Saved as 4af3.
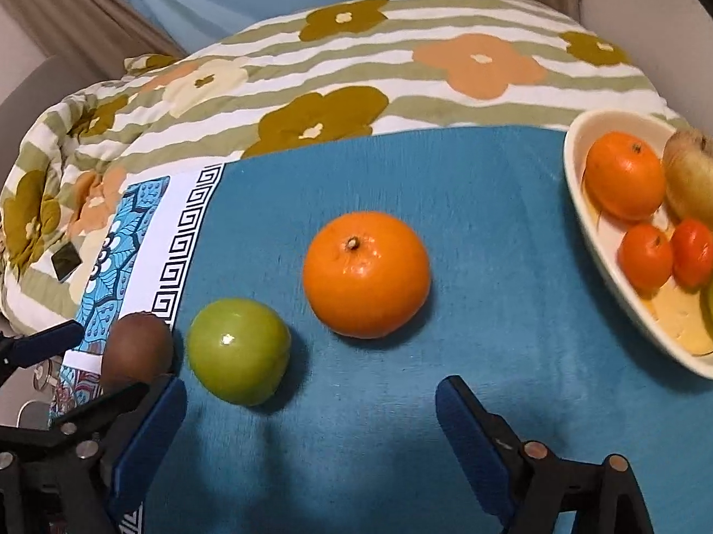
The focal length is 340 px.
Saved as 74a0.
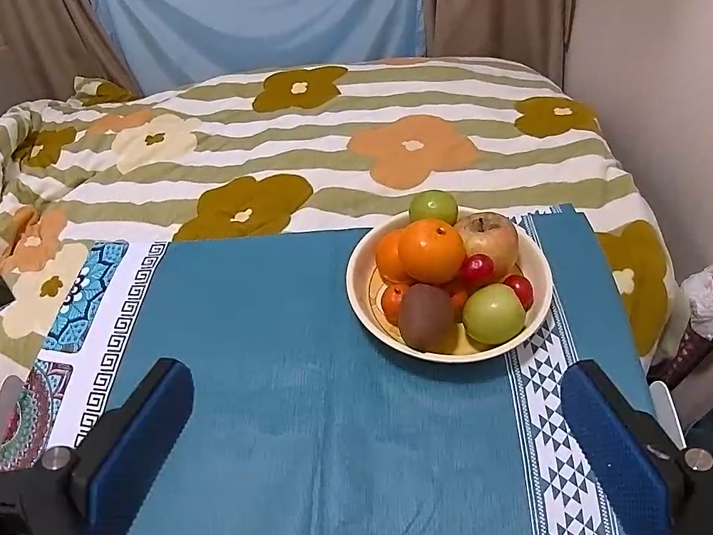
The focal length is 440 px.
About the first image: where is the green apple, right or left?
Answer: left
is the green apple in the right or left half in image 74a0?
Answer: right
